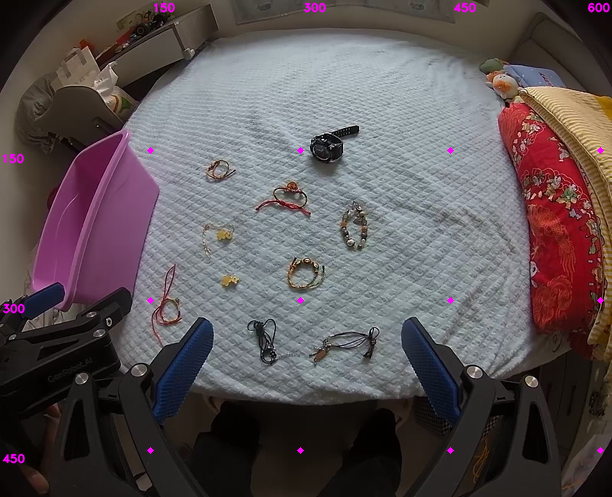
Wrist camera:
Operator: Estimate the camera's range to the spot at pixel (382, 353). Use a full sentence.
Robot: Measured from the camera, the spot at pixel (382, 353) is 34.3 centimeters away.
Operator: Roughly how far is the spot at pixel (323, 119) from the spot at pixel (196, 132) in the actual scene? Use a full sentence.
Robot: The spot at pixel (323, 119) and the spot at pixel (196, 132) are 34.4 centimeters apart.
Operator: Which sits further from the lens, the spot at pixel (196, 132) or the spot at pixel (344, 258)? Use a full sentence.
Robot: Looking at the spot at pixel (344, 258) and the spot at pixel (196, 132), the one further back is the spot at pixel (196, 132).
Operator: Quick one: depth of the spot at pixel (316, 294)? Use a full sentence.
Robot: The spot at pixel (316, 294) lies at roughly 37.8 centimeters from the camera.
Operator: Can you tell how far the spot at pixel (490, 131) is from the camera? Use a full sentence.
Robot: Along the camera's viewing axis, the spot at pixel (490, 131) is 48.0 centimeters out.
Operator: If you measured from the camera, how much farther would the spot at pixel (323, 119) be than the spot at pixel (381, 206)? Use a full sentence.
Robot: The extra depth of the spot at pixel (323, 119) over the spot at pixel (381, 206) is 7.8 centimeters.
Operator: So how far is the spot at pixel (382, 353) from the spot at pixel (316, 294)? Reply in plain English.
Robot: Straight-line distance, the spot at pixel (382, 353) to the spot at pixel (316, 294): 14.6 centimeters.
